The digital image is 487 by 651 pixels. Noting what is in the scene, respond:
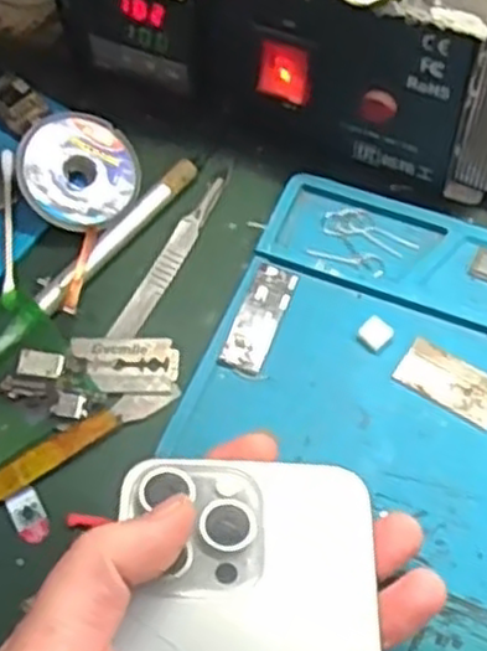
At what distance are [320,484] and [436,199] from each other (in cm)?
13.3

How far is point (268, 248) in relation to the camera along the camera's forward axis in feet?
1.106

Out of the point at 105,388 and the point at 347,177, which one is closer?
the point at 105,388

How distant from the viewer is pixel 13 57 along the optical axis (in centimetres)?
40.5

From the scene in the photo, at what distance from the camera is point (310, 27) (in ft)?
0.988

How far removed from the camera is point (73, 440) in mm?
307

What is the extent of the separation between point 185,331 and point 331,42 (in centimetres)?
11.1

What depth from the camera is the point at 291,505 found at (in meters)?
0.260

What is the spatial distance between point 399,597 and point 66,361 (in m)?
0.145

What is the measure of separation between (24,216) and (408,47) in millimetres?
159

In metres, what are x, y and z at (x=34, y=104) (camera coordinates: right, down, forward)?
(-0.085, -0.089, 0.379)

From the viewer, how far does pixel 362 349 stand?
12.42 inches

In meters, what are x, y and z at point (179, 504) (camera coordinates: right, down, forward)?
(-0.018, 0.049, 0.239)

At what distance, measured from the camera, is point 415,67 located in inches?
11.55

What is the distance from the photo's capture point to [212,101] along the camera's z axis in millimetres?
344

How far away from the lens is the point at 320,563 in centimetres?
25.1

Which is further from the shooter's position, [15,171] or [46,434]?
[15,171]

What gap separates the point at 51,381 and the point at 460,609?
0.161m

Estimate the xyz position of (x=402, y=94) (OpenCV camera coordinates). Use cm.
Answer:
(5.4, -7.7, 30.4)

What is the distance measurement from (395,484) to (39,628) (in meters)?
0.130
